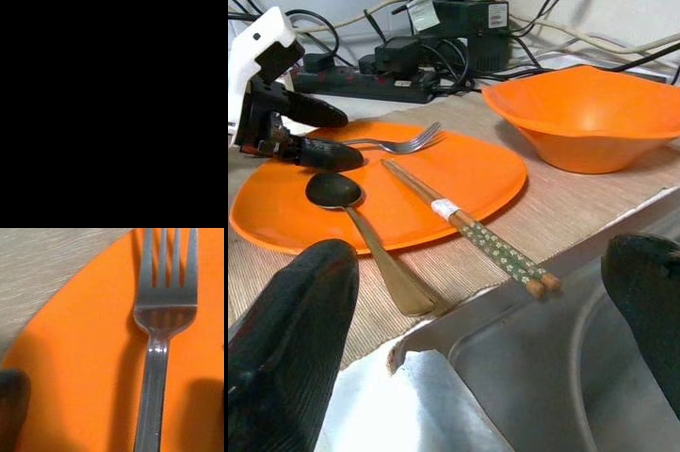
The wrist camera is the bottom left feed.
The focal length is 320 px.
Q1. The fork handle @ (149, 408) is how far from the point at (62, 395), in cm?
A1. 3.2 cm

Q2. Is the distance from the camera to the fork handle @ (149, 408) smaller than the distance from the camera to the point at (67, 313)?
A2. yes

Q3. Which of the point at (135, 415) and the point at (35, 257) is at the greater distance from the camera?
A3. the point at (35, 257)

Q4. farther from camera: the point at (50, 264) or the point at (179, 230)?
A4. the point at (50, 264)

Q5. What is the depth value of the point at (62, 395), in cm?
A5. 11.0 cm

Q6. Give me the depth of the point at (44, 276). Answer in cm.
A6. 17.1 cm

Q7. how far away is the point at (50, 264) from the point at (135, 415)
Answer in cm.
A7. 10.6 cm

